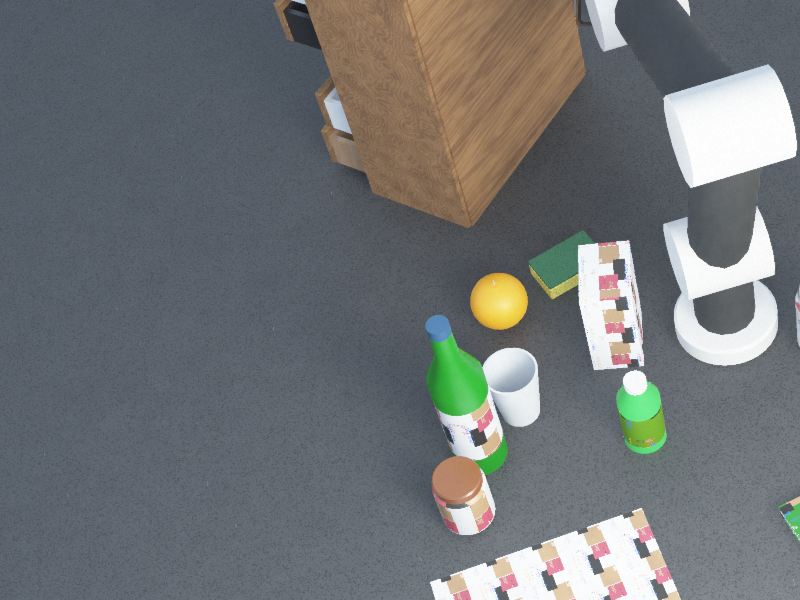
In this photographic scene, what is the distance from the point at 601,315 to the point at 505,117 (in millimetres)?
431

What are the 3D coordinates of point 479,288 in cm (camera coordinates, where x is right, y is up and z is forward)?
(11.5, 1.7, 231.3)

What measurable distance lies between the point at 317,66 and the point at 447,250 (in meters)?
0.51

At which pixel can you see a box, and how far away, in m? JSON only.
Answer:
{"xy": [610, 305], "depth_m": 2.148}

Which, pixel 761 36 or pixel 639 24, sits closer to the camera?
pixel 639 24

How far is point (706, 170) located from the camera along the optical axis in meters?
1.76

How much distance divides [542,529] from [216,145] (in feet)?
3.15

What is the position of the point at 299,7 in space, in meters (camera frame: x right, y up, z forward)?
(-0.149, 0.434, 2.372)

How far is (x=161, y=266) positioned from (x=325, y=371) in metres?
0.38

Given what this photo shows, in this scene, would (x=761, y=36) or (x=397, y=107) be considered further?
(x=761, y=36)

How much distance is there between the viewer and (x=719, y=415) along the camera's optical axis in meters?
2.18

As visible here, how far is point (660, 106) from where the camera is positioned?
2550 mm

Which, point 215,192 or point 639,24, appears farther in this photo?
point 215,192

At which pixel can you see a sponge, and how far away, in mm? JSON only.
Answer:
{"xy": [559, 265], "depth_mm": 2360}

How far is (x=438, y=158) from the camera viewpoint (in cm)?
237.6

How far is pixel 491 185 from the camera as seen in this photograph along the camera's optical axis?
249.1 centimetres

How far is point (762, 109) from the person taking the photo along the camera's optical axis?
1.74 meters

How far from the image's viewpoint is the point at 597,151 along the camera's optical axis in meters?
2.52

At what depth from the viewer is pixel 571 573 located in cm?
208.3
